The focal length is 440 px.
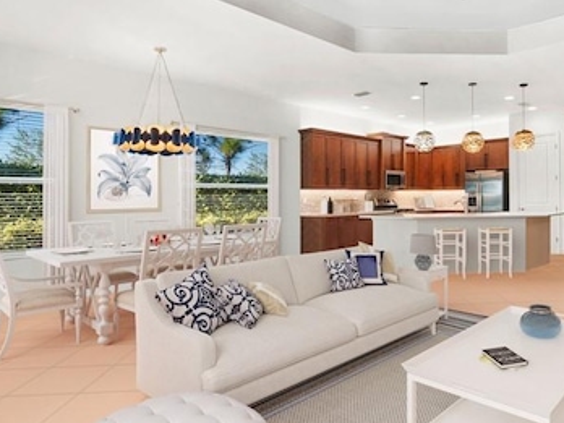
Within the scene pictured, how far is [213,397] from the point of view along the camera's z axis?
6.36ft

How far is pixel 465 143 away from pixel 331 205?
3134 millimetres

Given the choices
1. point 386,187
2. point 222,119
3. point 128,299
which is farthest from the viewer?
point 386,187

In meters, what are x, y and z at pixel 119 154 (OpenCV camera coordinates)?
(-2.06, -0.76, 6.29)

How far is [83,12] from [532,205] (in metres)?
8.02

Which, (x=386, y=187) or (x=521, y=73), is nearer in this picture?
(x=521, y=73)

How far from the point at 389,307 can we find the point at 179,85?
4.81m

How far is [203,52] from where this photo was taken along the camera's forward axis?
17.5 feet

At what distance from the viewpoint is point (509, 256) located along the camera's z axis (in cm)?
610

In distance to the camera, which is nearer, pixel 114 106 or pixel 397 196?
pixel 114 106

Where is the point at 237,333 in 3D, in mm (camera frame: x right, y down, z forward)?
(-233, 712, 2693)

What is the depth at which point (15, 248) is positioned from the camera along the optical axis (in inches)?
224

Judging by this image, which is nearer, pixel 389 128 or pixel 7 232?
pixel 7 232

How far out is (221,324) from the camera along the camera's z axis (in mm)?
2813

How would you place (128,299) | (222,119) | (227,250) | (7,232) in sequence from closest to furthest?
(128,299)
(227,250)
(7,232)
(222,119)

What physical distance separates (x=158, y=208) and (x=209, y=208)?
839 mm

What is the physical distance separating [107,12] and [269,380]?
3.60 m

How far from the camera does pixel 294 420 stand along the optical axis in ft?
8.13

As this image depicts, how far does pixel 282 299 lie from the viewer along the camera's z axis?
3148 millimetres

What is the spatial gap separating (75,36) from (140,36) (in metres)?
0.69

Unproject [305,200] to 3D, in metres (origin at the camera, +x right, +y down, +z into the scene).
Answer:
(0.53, -0.23, 8.74)

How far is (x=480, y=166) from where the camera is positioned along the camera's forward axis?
9050 mm

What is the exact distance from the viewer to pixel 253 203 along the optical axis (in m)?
7.76
